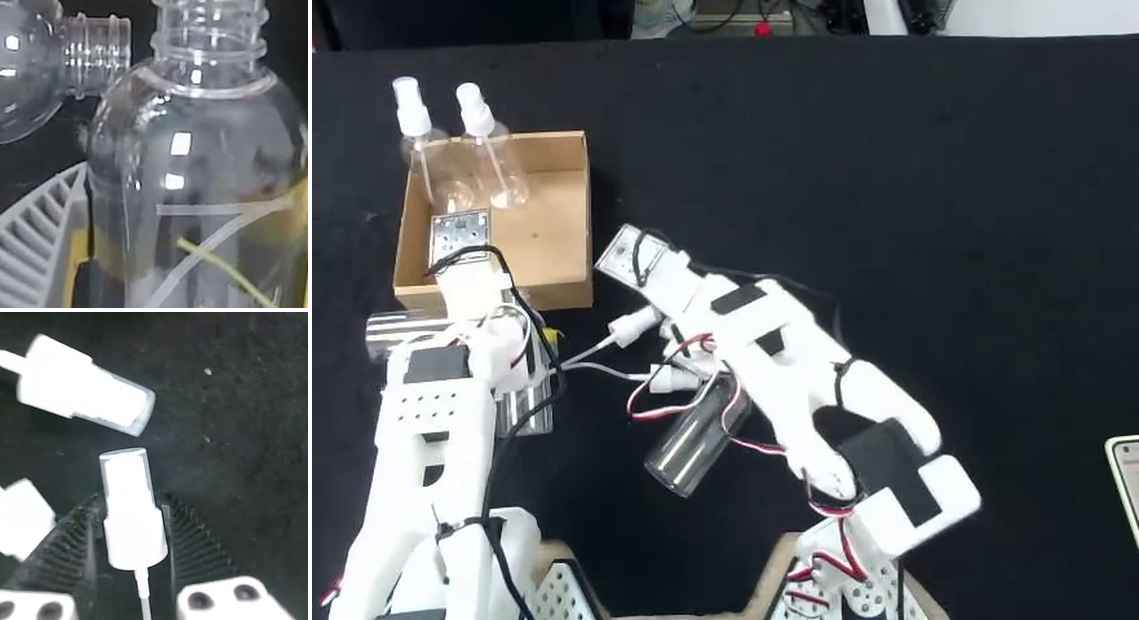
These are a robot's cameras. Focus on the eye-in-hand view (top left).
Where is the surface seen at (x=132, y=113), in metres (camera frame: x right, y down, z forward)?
(-0.004, -0.007, 0.109)

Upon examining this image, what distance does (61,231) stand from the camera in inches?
4.31

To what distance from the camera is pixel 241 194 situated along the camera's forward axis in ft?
0.346

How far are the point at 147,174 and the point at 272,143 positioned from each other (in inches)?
0.90

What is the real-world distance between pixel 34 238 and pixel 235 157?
3.7 cm

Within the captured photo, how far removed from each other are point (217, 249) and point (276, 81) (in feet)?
0.111

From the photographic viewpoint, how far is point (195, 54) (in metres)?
0.107

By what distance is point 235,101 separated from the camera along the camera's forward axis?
10.7 cm

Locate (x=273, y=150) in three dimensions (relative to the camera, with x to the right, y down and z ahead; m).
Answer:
(0.021, -0.001, 0.108)

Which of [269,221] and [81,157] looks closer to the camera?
[269,221]

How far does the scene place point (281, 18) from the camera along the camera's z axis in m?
0.170

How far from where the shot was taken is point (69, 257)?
110mm

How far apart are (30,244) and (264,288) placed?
0.139 ft

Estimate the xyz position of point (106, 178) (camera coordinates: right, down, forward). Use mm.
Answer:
(-8, 4, 112)

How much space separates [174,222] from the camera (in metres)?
0.106

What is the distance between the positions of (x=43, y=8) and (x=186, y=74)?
0.175 ft

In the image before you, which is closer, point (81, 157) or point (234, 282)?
point (234, 282)

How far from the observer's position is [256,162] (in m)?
0.106

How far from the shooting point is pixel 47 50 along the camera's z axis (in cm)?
14.5
